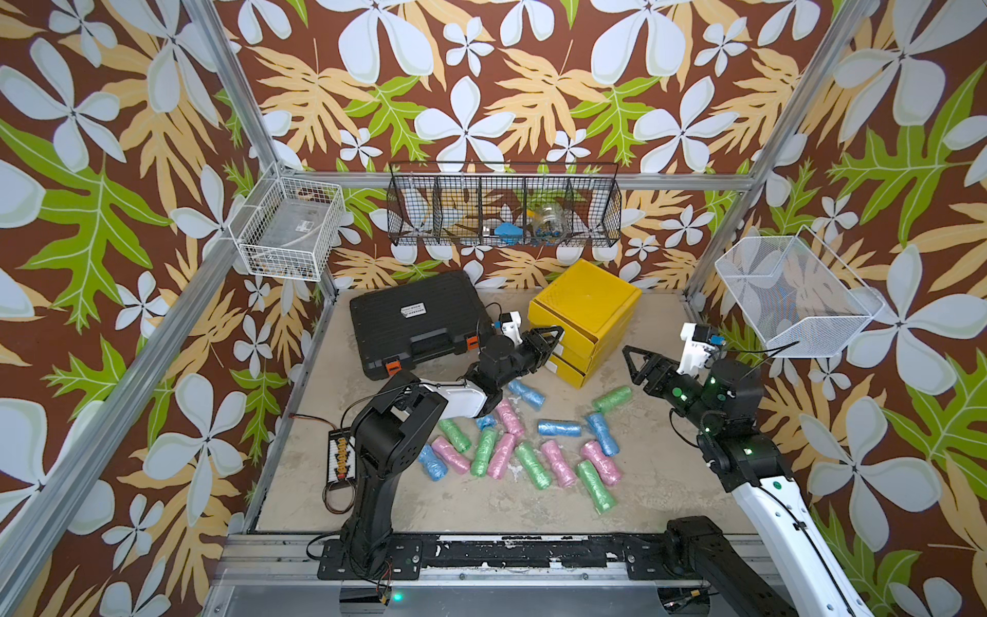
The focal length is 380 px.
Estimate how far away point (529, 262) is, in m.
1.181
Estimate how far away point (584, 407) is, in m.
0.976
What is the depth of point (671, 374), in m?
0.631
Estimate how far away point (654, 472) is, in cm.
87.1
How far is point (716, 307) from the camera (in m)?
1.153
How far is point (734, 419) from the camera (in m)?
0.529
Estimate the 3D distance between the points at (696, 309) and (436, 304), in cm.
86.3
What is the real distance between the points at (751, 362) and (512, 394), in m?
0.630
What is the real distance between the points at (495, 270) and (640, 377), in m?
0.679
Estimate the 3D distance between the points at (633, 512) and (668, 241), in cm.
75.8
